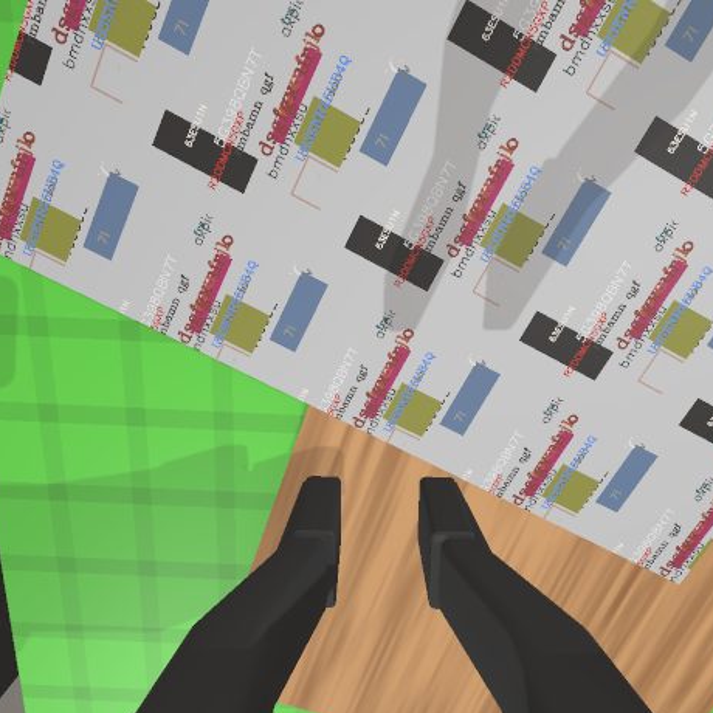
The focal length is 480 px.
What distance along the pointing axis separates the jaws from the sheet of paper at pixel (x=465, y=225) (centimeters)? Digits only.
4.7
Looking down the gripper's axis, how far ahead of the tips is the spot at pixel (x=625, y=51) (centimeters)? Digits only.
4.8
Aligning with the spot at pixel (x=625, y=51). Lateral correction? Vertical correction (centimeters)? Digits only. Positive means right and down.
(+7.5, -12.9)
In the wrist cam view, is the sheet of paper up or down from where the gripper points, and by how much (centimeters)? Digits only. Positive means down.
-7.8
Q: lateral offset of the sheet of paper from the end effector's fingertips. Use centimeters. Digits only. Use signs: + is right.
+2.9
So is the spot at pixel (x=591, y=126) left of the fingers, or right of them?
right
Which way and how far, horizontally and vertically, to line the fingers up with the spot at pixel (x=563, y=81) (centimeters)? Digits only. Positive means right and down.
(+5.7, -12.1)
